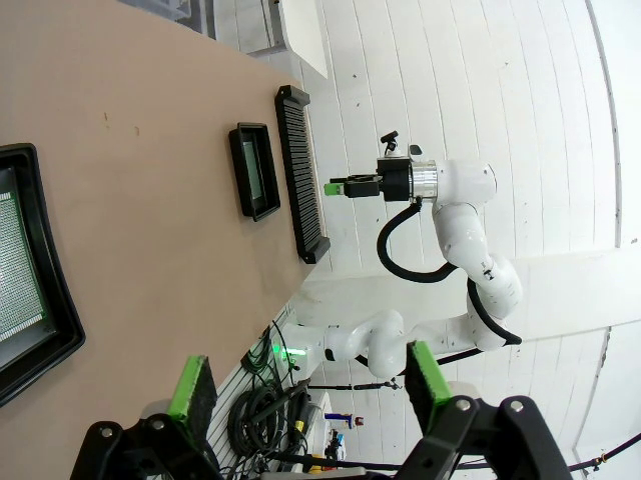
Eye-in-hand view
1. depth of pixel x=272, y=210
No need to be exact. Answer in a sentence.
It's about 0.8 metres away.
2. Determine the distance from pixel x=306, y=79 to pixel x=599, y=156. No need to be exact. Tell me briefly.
1.9 metres
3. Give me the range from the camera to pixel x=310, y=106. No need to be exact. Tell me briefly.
2.1 metres from the camera.
